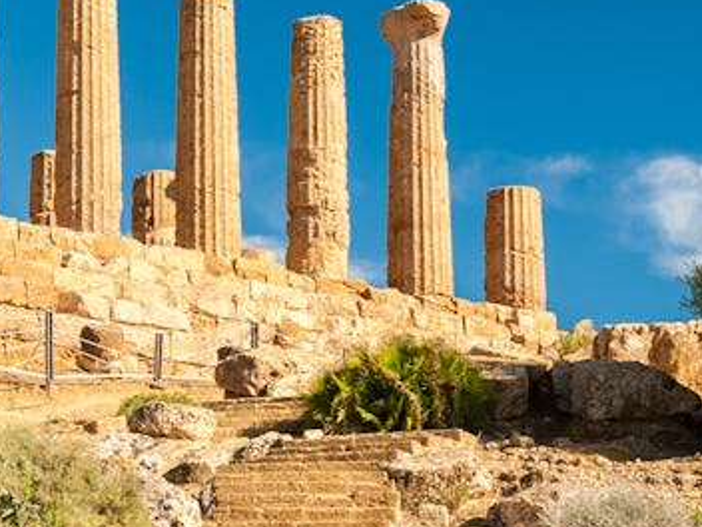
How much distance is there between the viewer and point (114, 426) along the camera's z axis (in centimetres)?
1648

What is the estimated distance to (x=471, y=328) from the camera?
31107mm

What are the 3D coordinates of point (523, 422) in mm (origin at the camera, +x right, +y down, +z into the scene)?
(1503, 1402, 16179)

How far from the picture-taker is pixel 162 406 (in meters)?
15.9

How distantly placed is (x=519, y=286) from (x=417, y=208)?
8.96ft

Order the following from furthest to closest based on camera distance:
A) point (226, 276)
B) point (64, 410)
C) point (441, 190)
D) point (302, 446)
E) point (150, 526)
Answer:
1. point (441, 190)
2. point (226, 276)
3. point (64, 410)
4. point (302, 446)
5. point (150, 526)

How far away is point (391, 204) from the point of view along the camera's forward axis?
106 ft

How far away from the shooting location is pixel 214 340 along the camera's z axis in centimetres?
2505

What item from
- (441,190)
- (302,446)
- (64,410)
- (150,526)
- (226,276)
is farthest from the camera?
(441,190)

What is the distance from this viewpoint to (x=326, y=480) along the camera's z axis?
43.2 feet

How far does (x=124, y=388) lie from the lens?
21.4 m

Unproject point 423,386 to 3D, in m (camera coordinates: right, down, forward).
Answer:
(0.63, 1.09, 16.09)

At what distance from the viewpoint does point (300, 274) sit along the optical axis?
29.0 m

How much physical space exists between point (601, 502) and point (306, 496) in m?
2.35

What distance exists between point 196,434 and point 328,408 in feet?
3.92

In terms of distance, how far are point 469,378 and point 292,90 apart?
15610 millimetres

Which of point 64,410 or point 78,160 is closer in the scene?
point 64,410

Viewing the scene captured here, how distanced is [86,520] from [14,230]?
13.7m

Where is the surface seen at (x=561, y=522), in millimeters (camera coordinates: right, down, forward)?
(1289, 1602, 11378)

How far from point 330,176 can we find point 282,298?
3770mm

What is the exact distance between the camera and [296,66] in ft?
102

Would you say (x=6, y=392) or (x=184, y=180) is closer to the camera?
(x=6, y=392)
